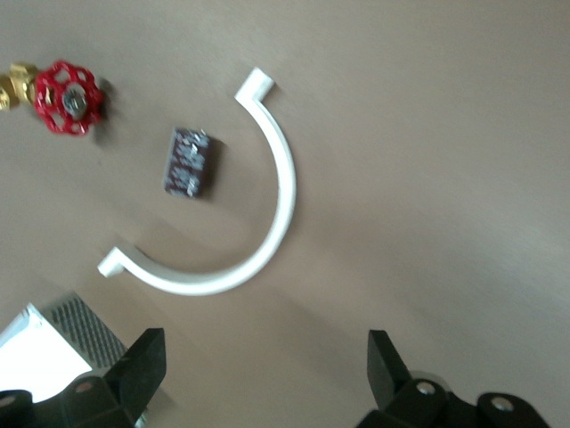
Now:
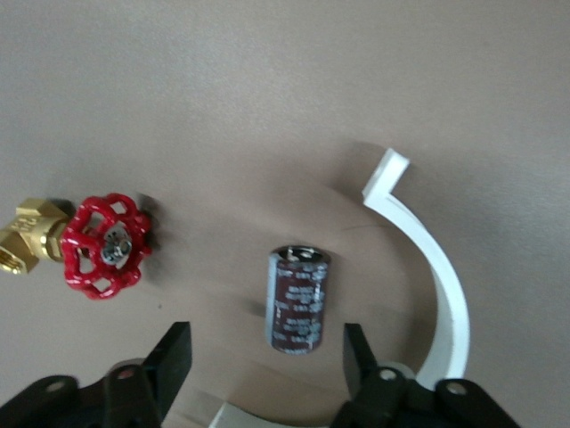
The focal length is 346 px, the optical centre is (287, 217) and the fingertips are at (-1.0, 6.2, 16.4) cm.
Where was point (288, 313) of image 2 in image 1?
[176, 164]
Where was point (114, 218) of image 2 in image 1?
[76, 79]
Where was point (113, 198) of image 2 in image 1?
[79, 68]
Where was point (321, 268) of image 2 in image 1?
[204, 139]
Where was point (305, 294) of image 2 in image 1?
[189, 152]
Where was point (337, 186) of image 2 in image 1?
[226, 90]
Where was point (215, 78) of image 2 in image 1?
[165, 5]
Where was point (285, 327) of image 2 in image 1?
[172, 173]
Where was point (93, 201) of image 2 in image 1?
[64, 63]
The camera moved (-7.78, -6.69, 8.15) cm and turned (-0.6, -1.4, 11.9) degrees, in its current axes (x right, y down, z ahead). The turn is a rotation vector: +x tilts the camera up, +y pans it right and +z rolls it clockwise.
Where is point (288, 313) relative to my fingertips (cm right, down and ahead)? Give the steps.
Same point in image 1: (176, 164)
Lens distortion: small
Without the rotation = (176, 164) rotated by (0.6, 1.4, -11.9) degrees = (176, 184)
Parallax in y = 184 − 313 = -129 px
Pixels from centre = 184 − 217 = -33 px
Depth = (focal length × move down − pixels from centre × move ahead) / parallax = (346 × (-6.69) − (-33) × 8.15) / (-129) = (-2314.74 − (-268.95)) / (-129) = -2045.79 / (-129) = 15.9 cm
Right of the camera = (x − centre x) × depth / focal length = (288 − 287) × 15.9 / 346 = 0.0 cm
Down from the camera = (y − centre y) × depth / focal length = (313 − 217) × 15.9 / 346 = 4.4 cm
Offset = (right, down, depth) − fingertips = (0.0, 4.4, 15.9) − (-1.0, 6.2, 16.4) = (1.0, -1.8, -0.5) cm
Between the fingers? no
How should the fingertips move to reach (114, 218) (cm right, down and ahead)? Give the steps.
Same point in image 1: (76, 79)
Lens distortion: small
Without the rotation = (76, 79) rotated by (0.6, 1.4, -11.9) degrees = (63, 122)
Parallax in y = 122 − 218 = -96 px
Pixels from centre = 122 − 217 = -95 px
Depth = (focal length × move down − pixels from centre × move ahead) / parallax = (346 × (-6.69) − (-95) × 8.15) / (-96) = (-2314.74 − (-774.25)) / (-96) = -1540.49 / (-96) = 16.0 cm
Right of the camera = (x − centre x) × depth / focal length = (114 − 287) × 16.0 / 346 = -8.0 cm
Down from the camera = (y − centre y) × depth / focal length = (218 − 217) × 16.0 / 346 = 0.0 cm
Offset = (right, down, depth) − fingertips = (-8.0, 0.0, 16.0) − (-1.0, 6.2, 16.4) = (-7.0, -6.2, -0.4) cm
Between the fingers? no
